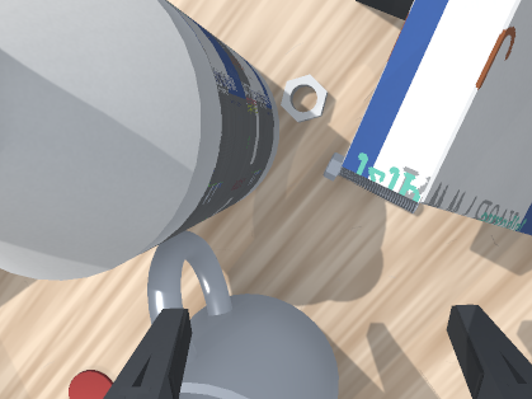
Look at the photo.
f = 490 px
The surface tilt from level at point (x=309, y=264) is 0 degrees.
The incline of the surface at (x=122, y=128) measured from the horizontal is 54 degrees.
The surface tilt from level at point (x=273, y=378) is 90 degrees.
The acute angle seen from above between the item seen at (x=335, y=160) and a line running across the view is 26 degrees.
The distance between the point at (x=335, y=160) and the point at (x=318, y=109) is 2.1cm.
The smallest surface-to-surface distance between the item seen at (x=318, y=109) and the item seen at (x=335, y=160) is 1.5cm.
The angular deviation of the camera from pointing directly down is 12 degrees.
